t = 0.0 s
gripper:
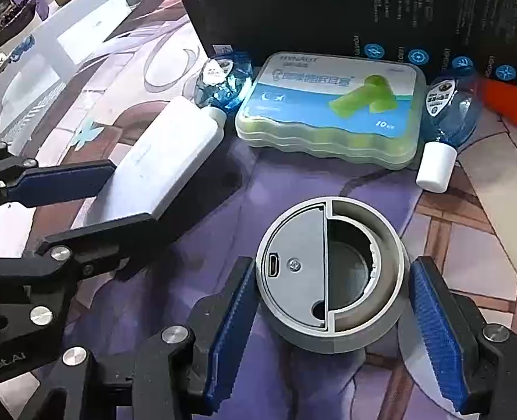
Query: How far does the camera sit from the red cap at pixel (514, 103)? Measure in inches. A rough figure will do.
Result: About 5 inches
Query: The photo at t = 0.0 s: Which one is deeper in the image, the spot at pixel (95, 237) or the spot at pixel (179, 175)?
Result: The spot at pixel (179, 175)
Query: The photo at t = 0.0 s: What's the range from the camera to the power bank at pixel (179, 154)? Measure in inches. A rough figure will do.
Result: About 6 inches
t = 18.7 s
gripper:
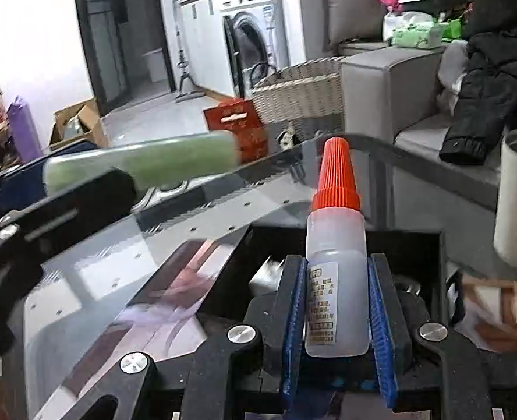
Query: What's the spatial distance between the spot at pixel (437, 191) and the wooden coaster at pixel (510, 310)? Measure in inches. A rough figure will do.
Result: About 10 inches
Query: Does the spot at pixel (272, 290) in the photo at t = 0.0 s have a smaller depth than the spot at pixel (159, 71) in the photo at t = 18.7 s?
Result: Yes
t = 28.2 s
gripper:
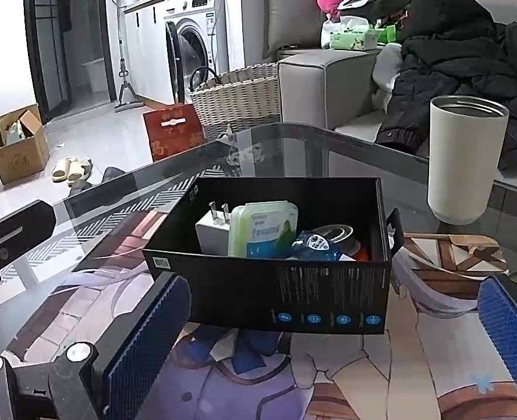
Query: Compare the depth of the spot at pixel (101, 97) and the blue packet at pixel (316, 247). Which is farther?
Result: The spot at pixel (101, 97)
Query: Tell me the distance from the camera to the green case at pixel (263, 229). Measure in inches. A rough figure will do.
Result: About 11 inches
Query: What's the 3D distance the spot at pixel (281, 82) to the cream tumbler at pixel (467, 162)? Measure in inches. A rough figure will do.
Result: About 29 inches
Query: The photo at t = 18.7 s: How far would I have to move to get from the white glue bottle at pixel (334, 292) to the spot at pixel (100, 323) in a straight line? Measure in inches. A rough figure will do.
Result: About 13 inches
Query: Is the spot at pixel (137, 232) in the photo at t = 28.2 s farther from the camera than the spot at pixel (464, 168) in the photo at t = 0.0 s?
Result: Yes
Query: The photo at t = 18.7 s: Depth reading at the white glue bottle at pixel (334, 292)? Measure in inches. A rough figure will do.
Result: About 4 inches
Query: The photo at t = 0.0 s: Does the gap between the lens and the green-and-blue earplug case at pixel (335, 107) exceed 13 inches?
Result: No
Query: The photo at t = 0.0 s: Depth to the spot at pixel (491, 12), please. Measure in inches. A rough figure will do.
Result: About 4 inches
